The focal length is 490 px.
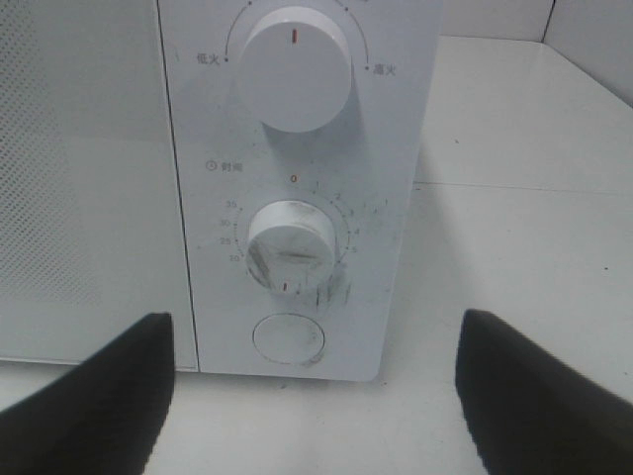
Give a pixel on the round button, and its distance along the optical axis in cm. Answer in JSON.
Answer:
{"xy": [288, 338], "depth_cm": 24.6}

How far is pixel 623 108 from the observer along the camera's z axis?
68.9 cm

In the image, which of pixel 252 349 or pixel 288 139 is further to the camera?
pixel 252 349

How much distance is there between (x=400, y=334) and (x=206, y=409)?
126 mm

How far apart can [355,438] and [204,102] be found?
0.182 m

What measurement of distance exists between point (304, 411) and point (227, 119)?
165 millimetres

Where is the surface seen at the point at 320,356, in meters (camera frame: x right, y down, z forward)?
(0.002, 0.071, 0.252)

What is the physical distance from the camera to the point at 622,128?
62.9 centimetres

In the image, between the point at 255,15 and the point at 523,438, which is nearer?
the point at 523,438

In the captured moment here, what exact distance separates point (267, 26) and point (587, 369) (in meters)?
0.276

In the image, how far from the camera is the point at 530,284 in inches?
14.37

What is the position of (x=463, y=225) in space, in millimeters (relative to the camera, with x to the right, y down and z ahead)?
(127, 6, 427)

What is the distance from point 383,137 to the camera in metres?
0.185

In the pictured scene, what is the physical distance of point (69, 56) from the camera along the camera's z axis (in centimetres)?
17.5

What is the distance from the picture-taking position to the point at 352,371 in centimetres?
25.8

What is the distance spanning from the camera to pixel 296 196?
20.0 centimetres

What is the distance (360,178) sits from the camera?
7.67 inches

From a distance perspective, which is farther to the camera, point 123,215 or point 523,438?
point 123,215
